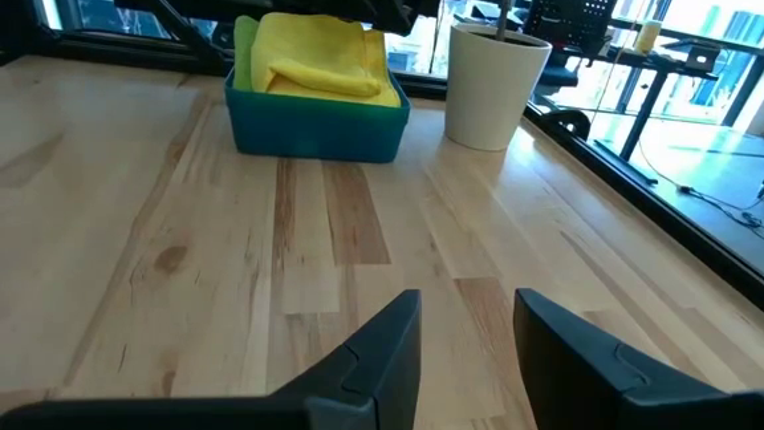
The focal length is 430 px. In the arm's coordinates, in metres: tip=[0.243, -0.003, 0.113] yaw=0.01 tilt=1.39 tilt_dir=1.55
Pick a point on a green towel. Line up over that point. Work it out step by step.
Green towel: at (244, 36)
Where the gripper would land: below the image
Error right in the image ≈ -0.197 m
Error up in the image ≈ 0.376 m
Image right, in the arm's axes = (cos(yaw), sin(yaw)) = (cos(0.01), sin(0.01)) = (1.000, 0.010)
Image up, in the arm's axes = (-sin(yaw), cos(yaw)) = (-0.010, 1.000)
Move = error right · image right + error up · image up = -0.197 · (1.000, 0.010) + 0.376 · (-0.010, 1.000) = (-0.201, 0.374) m
Target = tip + move = (0.243, -0.003) + (-0.201, 0.374) = (0.042, 0.371) m
Length of the move = √((-0.201)² + 0.374²) = 0.425 m
Lined up already (within 0.02 m)? 0.425 ≥ 0.02, so no
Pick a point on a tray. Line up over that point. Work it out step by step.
Tray: at (316, 129)
Where the gripper would land: below the image
Error right in the image ≈ -0.116 m
Error up in the image ≈ 0.341 m
Image right, in the arm's axes = (cos(yaw), sin(yaw)) = (cos(0.01), sin(0.01)) = (1.000, 0.010)
Image up, in the arm's axes = (-sin(yaw), cos(yaw)) = (-0.010, 1.000)
Move = error right · image right + error up · image up = -0.116 · (1.000, 0.010) + 0.341 · (-0.010, 1.000) = (-0.119, 0.340) m
Target = tip + move = (0.243, -0.003) + (-0.119, 0.340) = (0.124, 0.337) m
Length of the move = √((-0.119)² + 0.340²) = 0.360 m
Lined up already (within 0.02 m)? 0.360 ≥ 0.02, so no
